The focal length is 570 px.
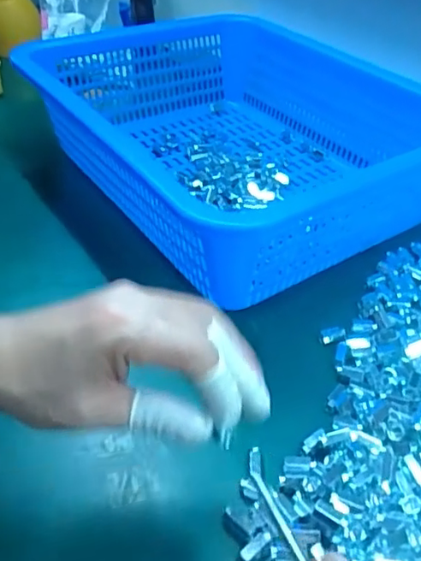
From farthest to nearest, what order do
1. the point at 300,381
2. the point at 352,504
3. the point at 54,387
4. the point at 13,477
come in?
the point at 300,381
the point at 13,477
the point at 352,504
the point at 54,387

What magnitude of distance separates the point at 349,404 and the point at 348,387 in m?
0.017

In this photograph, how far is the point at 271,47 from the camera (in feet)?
2.546

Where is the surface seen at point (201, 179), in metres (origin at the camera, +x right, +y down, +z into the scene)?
(-0.010, -0.123, 0.674)

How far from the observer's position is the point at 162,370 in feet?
1.000

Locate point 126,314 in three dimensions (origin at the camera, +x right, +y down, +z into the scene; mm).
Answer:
(-40, 15, 282)

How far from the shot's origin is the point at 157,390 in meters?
0.304

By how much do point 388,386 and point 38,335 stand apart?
10.19 inches

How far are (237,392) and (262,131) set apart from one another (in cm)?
54.3

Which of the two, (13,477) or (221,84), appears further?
(221,84)

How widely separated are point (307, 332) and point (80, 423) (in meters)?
0.247

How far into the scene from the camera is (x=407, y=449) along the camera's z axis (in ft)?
1.248

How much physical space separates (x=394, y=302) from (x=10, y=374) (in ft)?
1.127

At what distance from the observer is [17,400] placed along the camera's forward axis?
0.957ft

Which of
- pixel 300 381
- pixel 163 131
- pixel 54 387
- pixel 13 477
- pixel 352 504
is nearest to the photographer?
pixel 54 387

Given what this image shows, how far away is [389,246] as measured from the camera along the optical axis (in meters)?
0.570

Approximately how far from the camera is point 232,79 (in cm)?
83.1

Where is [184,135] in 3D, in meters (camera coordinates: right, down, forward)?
(-0.035, -0.198, 0.754)

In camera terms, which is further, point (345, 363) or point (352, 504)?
point (345, 363)

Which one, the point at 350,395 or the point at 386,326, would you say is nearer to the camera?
the point at 350,395

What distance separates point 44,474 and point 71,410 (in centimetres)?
14.0

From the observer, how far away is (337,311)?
503 millimetres

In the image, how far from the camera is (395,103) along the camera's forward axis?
2.123 feet
